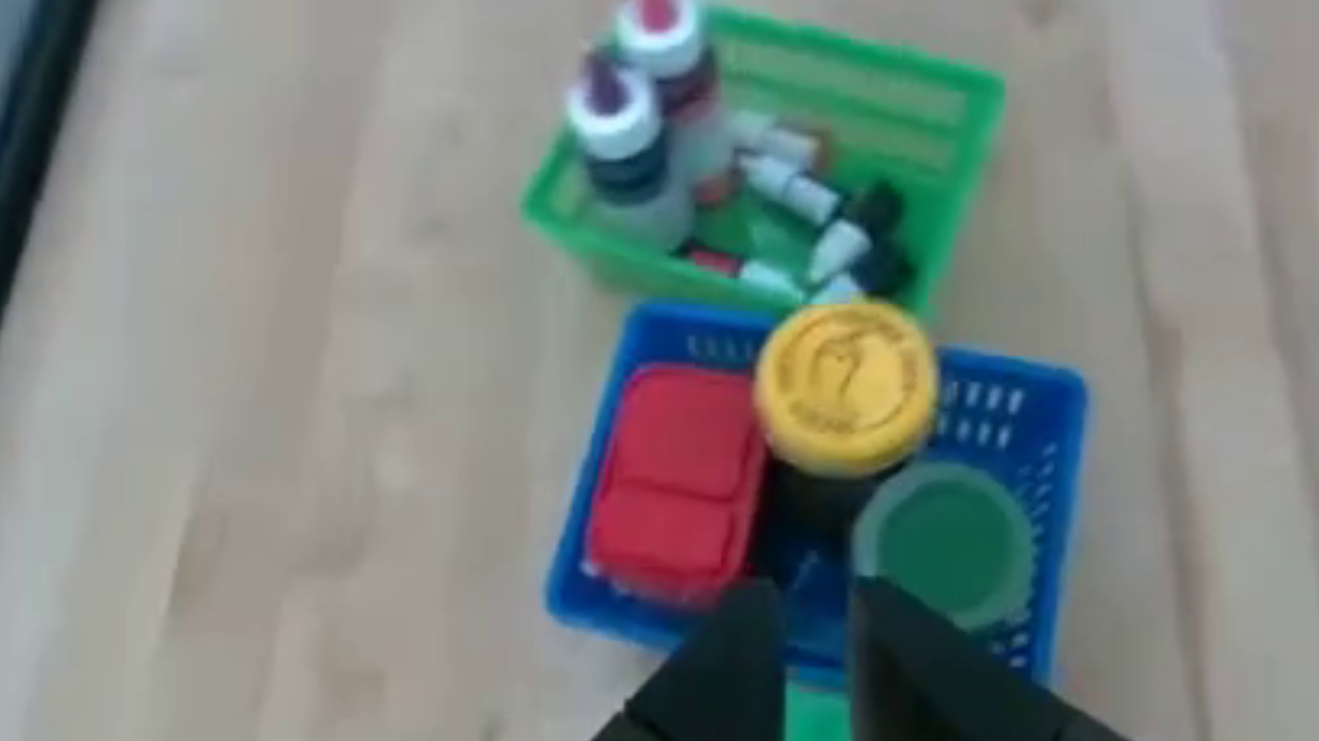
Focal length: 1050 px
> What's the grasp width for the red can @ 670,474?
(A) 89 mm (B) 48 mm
B
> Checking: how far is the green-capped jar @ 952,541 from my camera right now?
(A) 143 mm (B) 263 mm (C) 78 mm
B
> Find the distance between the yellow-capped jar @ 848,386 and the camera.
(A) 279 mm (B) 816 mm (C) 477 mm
A
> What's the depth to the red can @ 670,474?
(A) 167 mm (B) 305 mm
B
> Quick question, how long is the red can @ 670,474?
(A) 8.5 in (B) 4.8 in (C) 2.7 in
C
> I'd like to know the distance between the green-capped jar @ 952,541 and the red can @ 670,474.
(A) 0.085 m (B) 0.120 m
A
